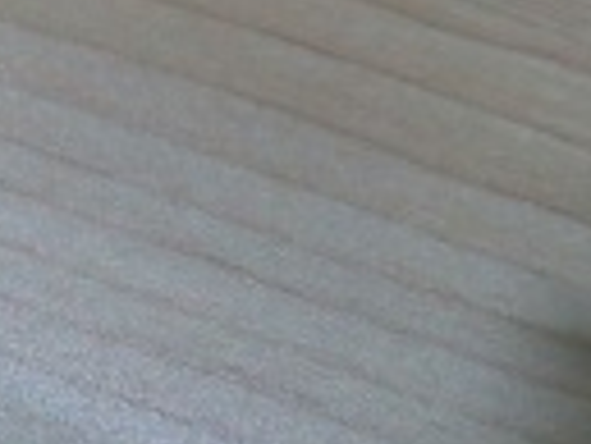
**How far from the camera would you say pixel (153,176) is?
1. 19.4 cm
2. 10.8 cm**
2

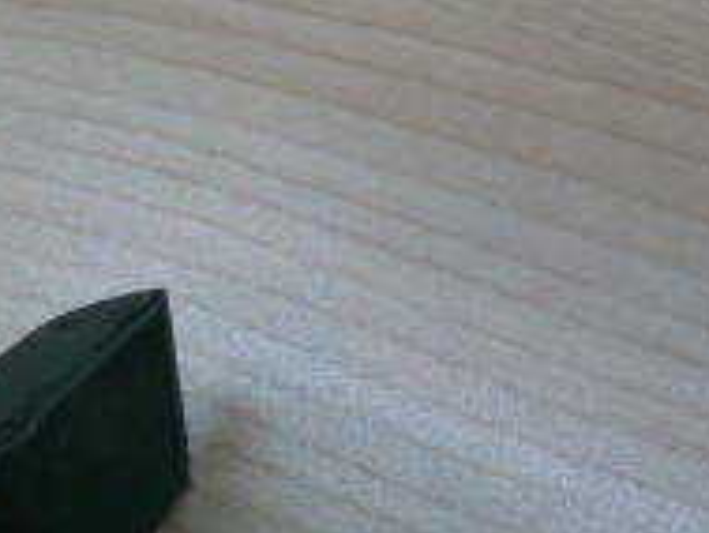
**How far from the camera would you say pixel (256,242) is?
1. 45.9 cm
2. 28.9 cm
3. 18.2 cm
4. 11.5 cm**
4

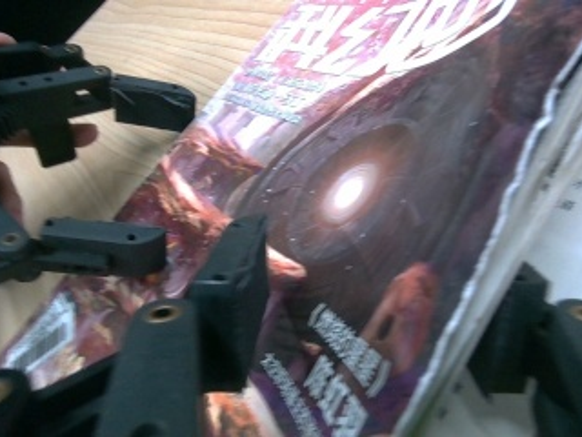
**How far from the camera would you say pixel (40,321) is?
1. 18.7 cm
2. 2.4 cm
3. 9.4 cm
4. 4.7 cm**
1

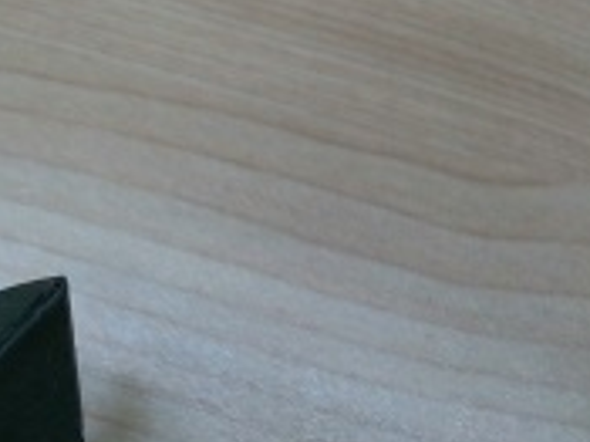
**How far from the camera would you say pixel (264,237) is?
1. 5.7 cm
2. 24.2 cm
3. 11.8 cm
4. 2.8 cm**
3

